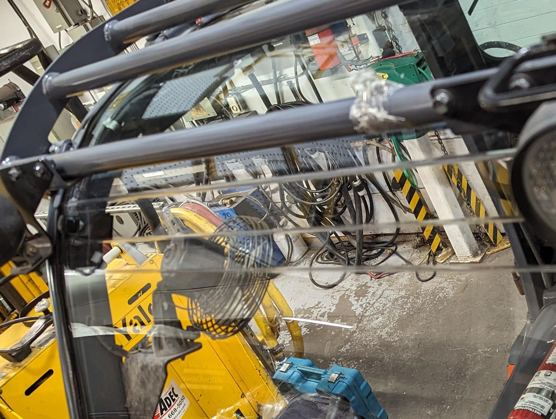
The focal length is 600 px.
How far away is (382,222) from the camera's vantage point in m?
0.89

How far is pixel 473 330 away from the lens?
1976 millimetres

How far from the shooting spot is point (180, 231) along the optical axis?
1301 mm

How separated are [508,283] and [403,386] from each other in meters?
0.52

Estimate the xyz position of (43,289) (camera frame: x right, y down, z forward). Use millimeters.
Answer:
(-1487, 526, 4249)

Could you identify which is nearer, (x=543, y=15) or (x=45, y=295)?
(x=543, y=15)

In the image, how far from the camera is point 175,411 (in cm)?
146

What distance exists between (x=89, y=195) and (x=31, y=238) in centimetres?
13

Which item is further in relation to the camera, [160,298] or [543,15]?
[543,15]

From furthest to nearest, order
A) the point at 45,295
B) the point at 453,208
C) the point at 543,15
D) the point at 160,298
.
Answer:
the point at 45,295 > the point at 543,15 > the point at 160,298 > the point at 453,208

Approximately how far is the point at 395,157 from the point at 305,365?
1134mm

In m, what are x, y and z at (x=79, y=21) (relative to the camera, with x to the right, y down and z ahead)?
(-1.74, -1.70, 5.89)

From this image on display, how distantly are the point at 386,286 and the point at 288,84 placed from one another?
0.53 m

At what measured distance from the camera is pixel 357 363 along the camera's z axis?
1827mm

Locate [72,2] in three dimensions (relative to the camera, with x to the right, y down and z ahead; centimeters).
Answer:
(-180, -186, 587)

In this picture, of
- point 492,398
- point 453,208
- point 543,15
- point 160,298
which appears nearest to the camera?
point 453,208

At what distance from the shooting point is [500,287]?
1946 mm

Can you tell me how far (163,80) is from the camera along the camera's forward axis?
1.45 meters

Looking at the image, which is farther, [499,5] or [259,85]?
[499,5]

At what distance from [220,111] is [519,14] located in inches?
50.7

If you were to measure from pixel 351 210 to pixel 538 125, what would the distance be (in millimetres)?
992

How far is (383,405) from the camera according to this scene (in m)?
2.02

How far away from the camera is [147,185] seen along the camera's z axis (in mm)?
1263
